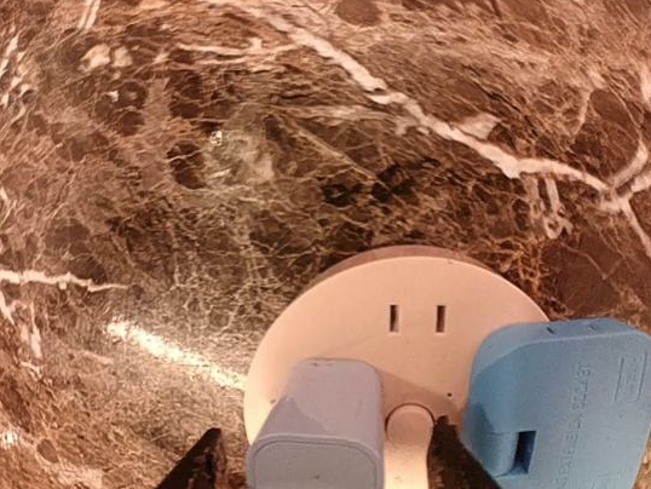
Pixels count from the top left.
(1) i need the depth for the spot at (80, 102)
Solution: 6 inches
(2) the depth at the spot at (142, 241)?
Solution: 6 inches
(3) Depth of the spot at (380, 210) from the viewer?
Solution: 5 inches
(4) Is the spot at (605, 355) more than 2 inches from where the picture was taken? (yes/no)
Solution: yes
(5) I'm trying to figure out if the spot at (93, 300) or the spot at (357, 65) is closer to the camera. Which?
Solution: the spot at (357, 65)
